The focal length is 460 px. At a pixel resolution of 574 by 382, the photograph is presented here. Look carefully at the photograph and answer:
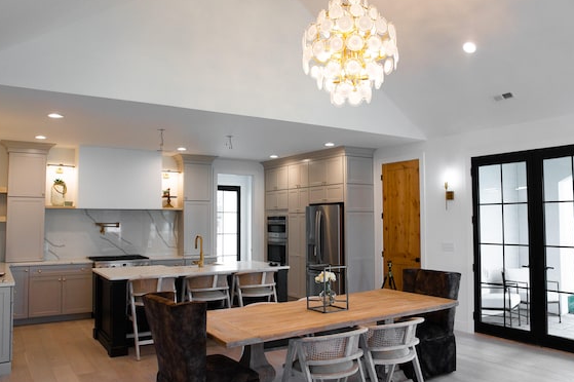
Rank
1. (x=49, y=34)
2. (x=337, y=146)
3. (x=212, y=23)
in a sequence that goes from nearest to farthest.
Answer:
(x=49, y=34) < (x=212, y=23) < (x=337, y=146)

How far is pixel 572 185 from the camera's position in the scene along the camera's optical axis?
16.9ft

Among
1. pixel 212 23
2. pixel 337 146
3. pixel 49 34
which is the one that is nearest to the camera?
pixel 49 34

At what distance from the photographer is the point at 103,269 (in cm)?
560

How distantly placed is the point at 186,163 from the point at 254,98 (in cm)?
335

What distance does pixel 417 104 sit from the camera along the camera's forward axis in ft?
19.5

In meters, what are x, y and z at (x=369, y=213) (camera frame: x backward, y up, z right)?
(-7.29, -0.35, 1.29)

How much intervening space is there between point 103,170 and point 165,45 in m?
3.35

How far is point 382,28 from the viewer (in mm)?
3105

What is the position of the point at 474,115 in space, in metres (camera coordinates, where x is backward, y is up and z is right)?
(-5.71, 0.93, 2.31)

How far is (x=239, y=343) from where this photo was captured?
9.22 feet

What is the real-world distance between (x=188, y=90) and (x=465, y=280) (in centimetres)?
424

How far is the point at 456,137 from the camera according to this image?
20.6 feet

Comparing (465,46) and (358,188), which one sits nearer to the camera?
(465,46)

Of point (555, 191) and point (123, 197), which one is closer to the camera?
point (555, 191)

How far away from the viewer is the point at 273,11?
5.02 metres

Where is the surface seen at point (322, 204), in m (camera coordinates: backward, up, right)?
(-7.51, -0.23, 0.58)

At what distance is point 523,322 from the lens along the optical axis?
18.1 feet

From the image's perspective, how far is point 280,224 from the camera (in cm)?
850

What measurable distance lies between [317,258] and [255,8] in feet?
13.2

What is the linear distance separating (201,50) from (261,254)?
5126 millimetres

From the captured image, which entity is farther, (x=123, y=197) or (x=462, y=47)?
(x=123, y=197)

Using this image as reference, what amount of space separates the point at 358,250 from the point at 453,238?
1.47 m
